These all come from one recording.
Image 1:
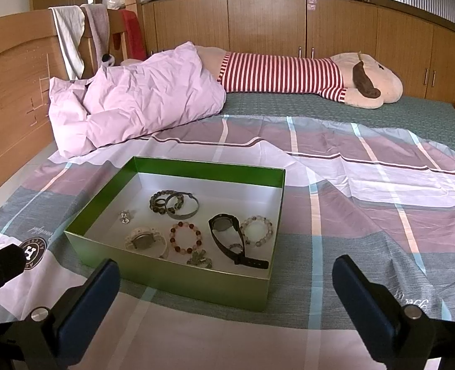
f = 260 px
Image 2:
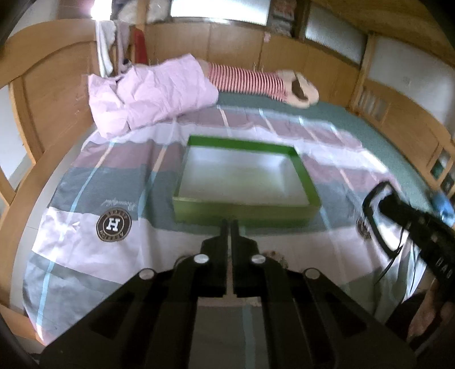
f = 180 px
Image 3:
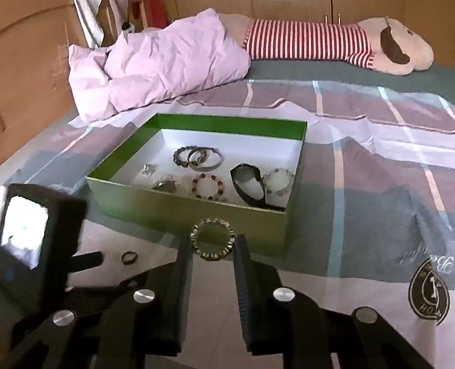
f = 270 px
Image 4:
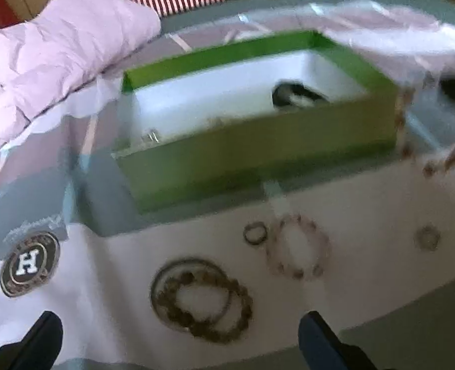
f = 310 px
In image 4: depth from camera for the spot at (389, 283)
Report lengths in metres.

It's roughly 0.197 m from the lens.

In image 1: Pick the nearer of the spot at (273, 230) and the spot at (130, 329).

The spot at (130, 329) is nearer.

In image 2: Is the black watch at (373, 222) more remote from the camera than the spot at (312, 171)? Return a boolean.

false

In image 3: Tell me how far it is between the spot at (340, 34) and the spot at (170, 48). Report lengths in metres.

I'd say 0.680 m.

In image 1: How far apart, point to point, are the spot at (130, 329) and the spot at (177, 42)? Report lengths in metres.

I get 1.288 m.

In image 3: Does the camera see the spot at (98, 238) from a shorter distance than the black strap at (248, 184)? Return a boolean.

true

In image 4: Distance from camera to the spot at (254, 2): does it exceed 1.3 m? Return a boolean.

false

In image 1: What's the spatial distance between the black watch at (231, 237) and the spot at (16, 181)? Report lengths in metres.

About 0.604 m, straight-line.

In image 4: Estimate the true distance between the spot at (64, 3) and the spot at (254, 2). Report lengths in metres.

Straight line: 0.582 m.

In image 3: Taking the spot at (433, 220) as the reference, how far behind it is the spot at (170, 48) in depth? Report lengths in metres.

Looks like 0.439 m.

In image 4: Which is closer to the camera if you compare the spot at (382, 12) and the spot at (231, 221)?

The spot at (231, 221) is closer.

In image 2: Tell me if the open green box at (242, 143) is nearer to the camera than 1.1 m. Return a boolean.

true

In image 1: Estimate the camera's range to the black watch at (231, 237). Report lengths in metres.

Its depth is about 0.370 m.

